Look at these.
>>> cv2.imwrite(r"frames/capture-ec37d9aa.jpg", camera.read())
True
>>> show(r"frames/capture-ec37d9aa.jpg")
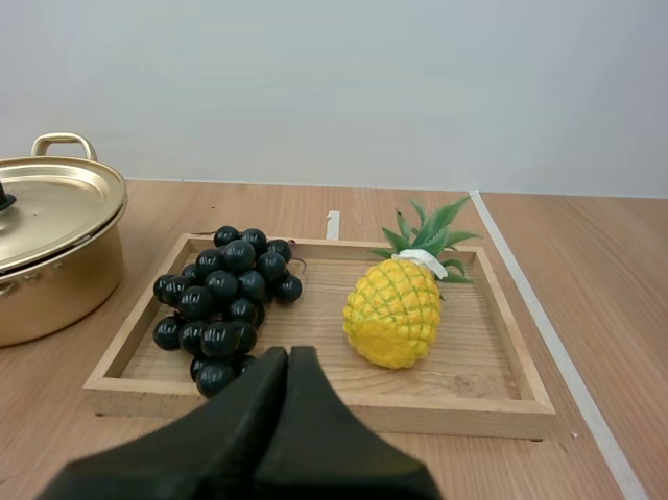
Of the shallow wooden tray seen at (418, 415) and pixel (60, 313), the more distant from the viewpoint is pixel (60, 313).
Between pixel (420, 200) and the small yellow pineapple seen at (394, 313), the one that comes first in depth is the small yellow pineapple seen at (394, 313).
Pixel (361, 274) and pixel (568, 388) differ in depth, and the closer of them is pixel (568, 388).
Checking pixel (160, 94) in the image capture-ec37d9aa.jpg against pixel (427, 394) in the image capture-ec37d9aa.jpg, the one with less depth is pixel (427, 394) in the image capture-ec37d9aa.jpg.
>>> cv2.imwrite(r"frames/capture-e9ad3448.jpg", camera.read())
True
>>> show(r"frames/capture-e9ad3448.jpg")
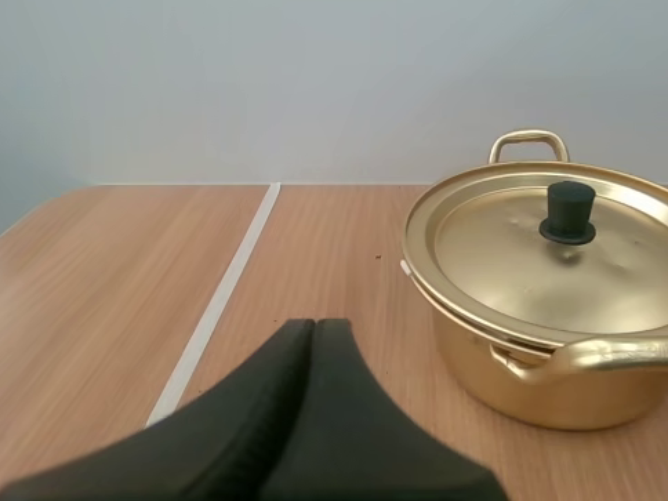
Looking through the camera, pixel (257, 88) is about 46.2 cm away.
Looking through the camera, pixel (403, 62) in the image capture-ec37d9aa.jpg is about 40.2 cm away.
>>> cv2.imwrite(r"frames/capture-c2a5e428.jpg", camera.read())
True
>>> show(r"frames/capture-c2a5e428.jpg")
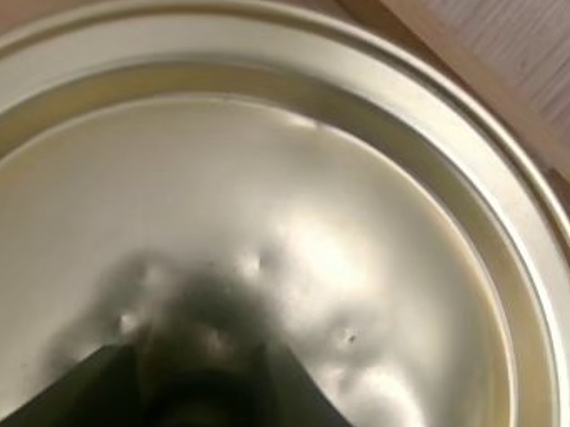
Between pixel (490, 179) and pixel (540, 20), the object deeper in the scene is pixel (540, 20).
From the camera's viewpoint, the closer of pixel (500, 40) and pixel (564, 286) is pixel (564, 286).
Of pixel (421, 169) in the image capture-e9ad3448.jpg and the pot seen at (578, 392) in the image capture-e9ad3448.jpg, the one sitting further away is pixel (421, 169) in the image capture-e9ad3448.jpg.
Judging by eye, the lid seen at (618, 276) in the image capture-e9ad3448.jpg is 24.0 cm from the camera.
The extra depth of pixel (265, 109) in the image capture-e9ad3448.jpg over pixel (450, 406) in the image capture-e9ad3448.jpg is 19.3 cm.
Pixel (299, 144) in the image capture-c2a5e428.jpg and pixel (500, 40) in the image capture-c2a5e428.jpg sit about 9.4 cm from each other.
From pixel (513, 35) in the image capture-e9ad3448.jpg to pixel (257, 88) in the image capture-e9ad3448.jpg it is 21.8 cm.
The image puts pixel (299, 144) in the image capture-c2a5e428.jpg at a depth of 14.0 cm.
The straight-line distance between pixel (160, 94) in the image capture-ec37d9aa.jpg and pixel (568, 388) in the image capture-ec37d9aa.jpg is 45.6 cm.
